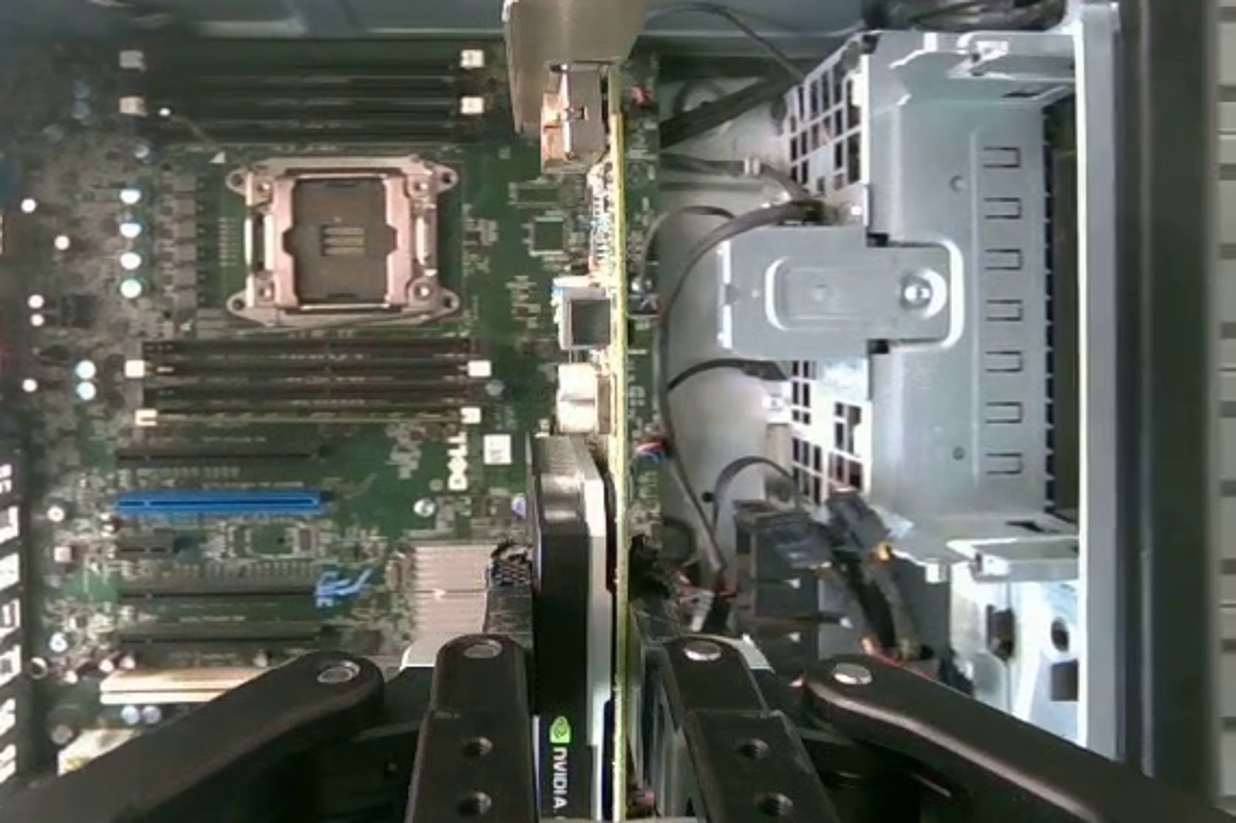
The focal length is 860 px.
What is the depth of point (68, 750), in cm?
36.6
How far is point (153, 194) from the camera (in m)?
0.381
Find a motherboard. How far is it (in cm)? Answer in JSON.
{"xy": [287, 313], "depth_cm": 38.1}
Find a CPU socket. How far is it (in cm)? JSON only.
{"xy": [339, 226], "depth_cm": 38.3}
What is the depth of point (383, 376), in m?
0.383
